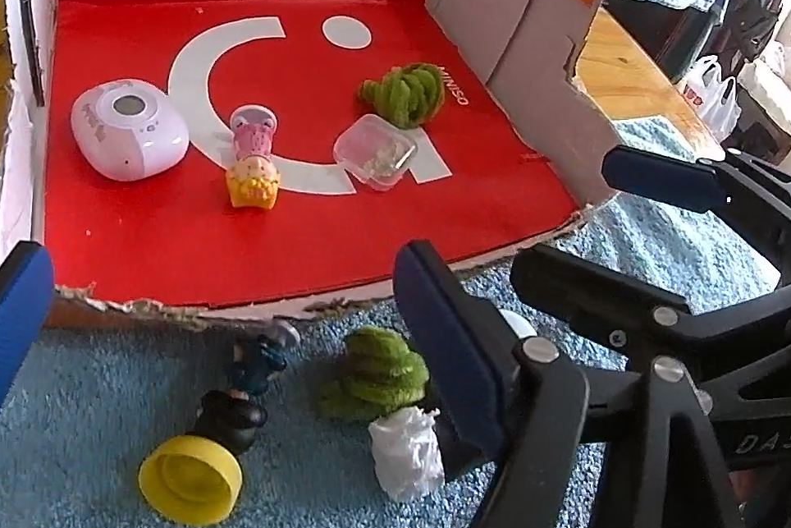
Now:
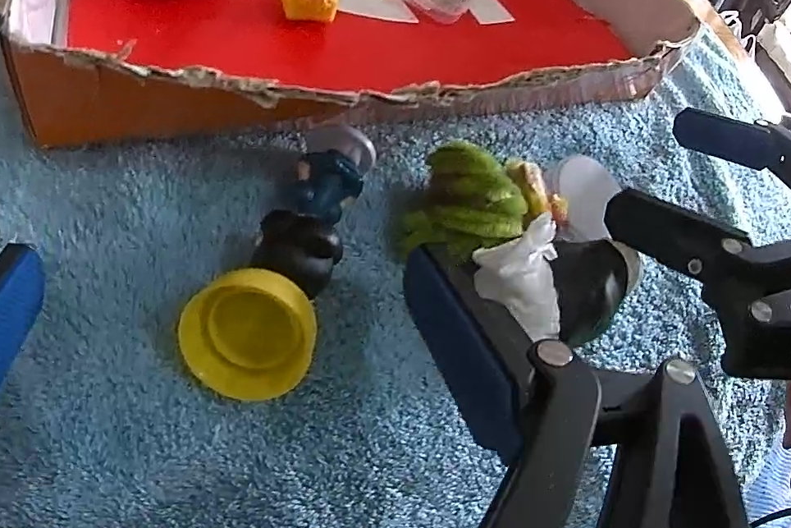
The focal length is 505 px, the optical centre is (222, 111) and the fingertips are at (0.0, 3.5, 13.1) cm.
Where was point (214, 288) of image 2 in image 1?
[162, 452]
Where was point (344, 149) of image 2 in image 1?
[271, 335]
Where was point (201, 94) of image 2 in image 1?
[147, 317]
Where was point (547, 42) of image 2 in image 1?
[483, 193]
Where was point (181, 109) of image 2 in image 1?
[135, 320]
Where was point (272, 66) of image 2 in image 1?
[215, 263]
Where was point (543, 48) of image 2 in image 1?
[477, 201]
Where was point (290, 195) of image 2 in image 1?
[227, 372]
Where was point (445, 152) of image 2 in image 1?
[356, 336]
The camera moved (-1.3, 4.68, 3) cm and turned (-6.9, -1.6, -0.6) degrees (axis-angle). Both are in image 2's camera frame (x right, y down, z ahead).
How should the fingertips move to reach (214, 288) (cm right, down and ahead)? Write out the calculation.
Same point in image 1: (162, 452)
Lens distortion: too large to triangulate
Depth by eye ≈ 10.4 cm
Right of the camera ≈ -0.2 cm
Down from the camera ≈ 3.8 cm
Offset = (right, down, depth) - fingertips = (-0.2, 3.8, 10.4) - (0.0, 3.5, 13.1) = (-0.2, 0.3, -2.7) cm
Between the fingers? maybe
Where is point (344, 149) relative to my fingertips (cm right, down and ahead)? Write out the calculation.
Same point in image 1: (271, 335)
Lens distortion: too large to triangulate
Depth by eye ≈ 13.7 cm
Right of the camera = (x - centre x) × depth / focal length = (344 - 222) × 13.7 / 505 = 3.3 cm
Down from the camera = (y - centre y) × depth / focal length = (149 - 111) × 13.7 / 505 = 1.0 cm
Offset = (right, down, depth) - fingertips = (3.3, 1.0, 13.7) - (0.0, 3.5, 13.1) = (3.3, -2.5, 0.6) cm
Between the fingers? no
